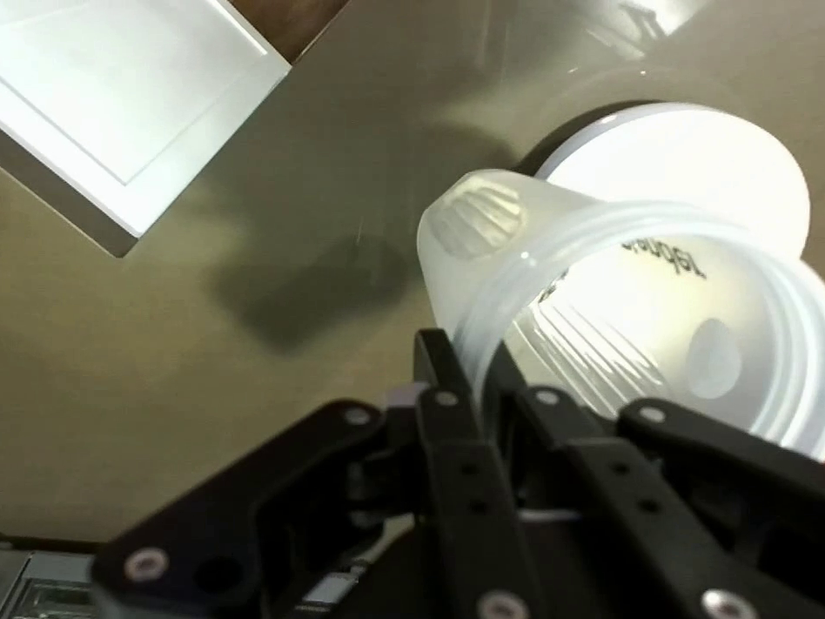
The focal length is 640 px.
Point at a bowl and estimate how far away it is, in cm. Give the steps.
Position in the image: (694, 156)
Edge pixels: (579, 130), (809, 199)
Apparent span = √((809 - 579)² + (199 - 130)²) = 240 px
Physical span ≈ 13.0 cm
Distance from the camera = focal length × physical span / apparent span = 640 × 13.0 / 240 = 34.7 cm
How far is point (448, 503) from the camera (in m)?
0.089
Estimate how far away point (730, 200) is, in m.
0.365
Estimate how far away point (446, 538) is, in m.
0.081
